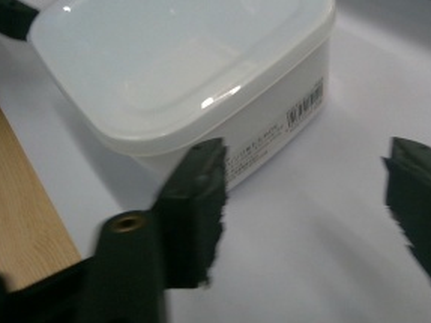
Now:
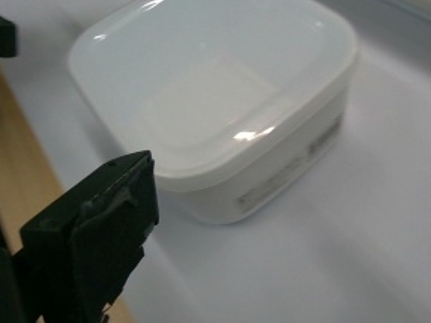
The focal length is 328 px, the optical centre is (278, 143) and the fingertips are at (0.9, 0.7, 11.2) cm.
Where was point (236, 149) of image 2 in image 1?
[201, 110]
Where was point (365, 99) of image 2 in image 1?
[350, 71]
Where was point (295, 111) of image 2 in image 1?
[263, 71]
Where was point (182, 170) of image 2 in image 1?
[146, 132]
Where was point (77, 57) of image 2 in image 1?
[41, 32]
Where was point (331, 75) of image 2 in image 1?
[304, 31]
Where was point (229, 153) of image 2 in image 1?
[193, 114]
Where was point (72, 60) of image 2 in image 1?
[37, 34]
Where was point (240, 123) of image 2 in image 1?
[207, 85]
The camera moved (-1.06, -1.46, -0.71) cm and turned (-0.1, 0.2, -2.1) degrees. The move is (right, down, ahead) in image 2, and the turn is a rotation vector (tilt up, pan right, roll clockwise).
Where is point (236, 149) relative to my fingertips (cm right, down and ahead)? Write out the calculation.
Match in image 1: (201, 110)
Lens distortion: small
Corrected for the turn = (201, 110) rotated by (0.1, -0.2, 2.1) degrees = (201, 107)
Parallax in y = 107 - 149 = -42 px
Pixels from centre = 107 - 143 = -36 px
Depth = (focal length * move down - pixels from centre * move ahead) / parallax = (328 * (-1.46) - (-36) * (-0.71)) / (-42) = (-478.88 - 25.56) / (-42) = -504.44 / (-42) = 12.0 cm
Right of the camera = (x - centre x) * depth / focal length = (236 - 278) * 12.0 / 328 = -1.5 cm
Down from the camera = (y - centre y) * depth / focal length = (149 - 143) * 12.0 / 328 = 0.2 cm
Offset = (right, down, depth) - fingertips = (-1.5, 0.2, 12.0) - (0.9, 0.7, 11.2) = (-2.4, -0.5, 0.8) cm
Is that point where the fingertips would close? maybe
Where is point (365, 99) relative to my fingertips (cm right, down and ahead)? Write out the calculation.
Match in image 1: (350, 71)
Lens distortion: small
Corrected for the turn = (350, 71) rotated by (0.1, -0.2, 2.1) degrees = (351, 73)
Parallax in y = 73 - 99 = -26 px
Pixels from centre = 73 - 143 = -70 px
Depth = (focal length * move down - pixels from centre * move ahead) / parallax = (328 * (-1.46) - (-70) * (-0.71)) / (-26) = (-478.88 - 49.7) / (-26) = -528.58 / (-26) = 20.3 cm
Right of the camera = (x - centre x) * depth / focal length = (365 - 278) * 20.3 / 328 = 5.4 cm
Down from the camera = (y - centre y) * depth / focal length = (99 - 143) * 20.3 / 328 = -2.7 cm
Offset = (right, down, depth) - fingertips = (5.4, -2.7, 20.3) - (0.9, 0.7, 11.2) = (4.5, -3.4, 9.1) cm
Is that point where the fingertips would close? no
